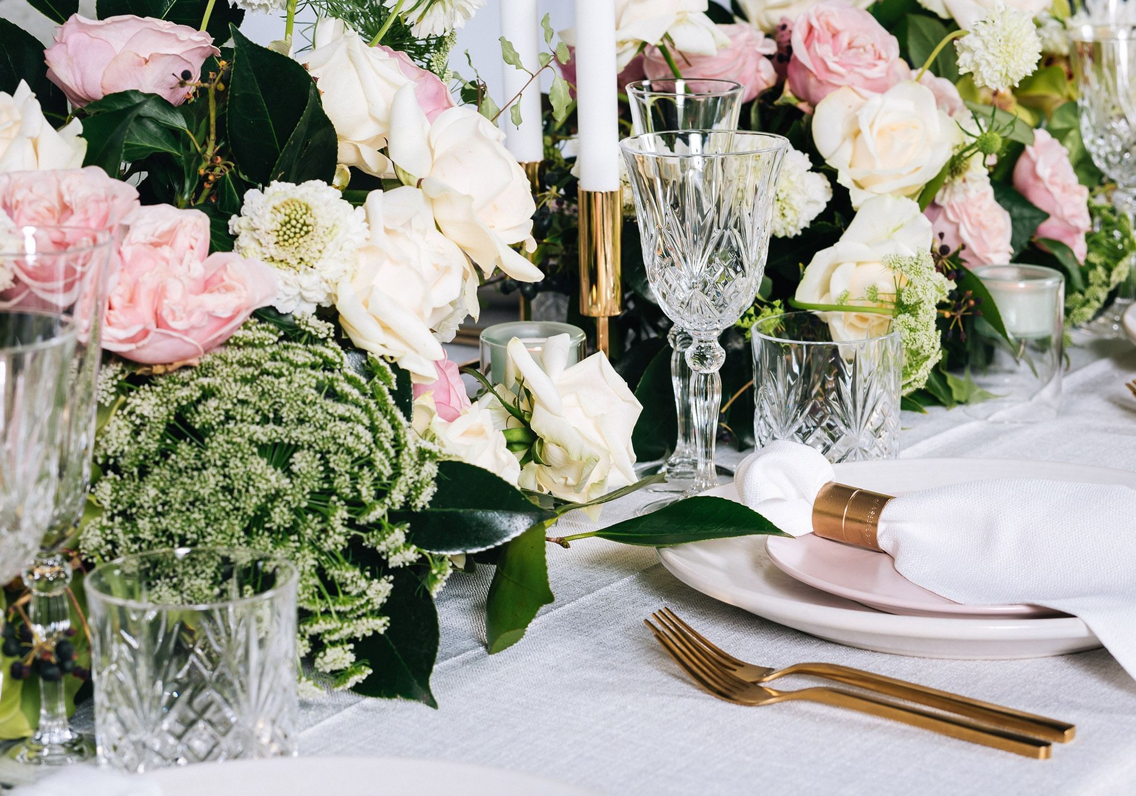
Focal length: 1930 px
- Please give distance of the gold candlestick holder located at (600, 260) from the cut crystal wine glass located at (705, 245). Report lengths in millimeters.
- 90 millimeters.
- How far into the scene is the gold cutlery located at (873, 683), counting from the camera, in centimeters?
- 84.1 centimeters.
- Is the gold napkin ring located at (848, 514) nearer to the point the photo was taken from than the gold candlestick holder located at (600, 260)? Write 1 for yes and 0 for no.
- 1
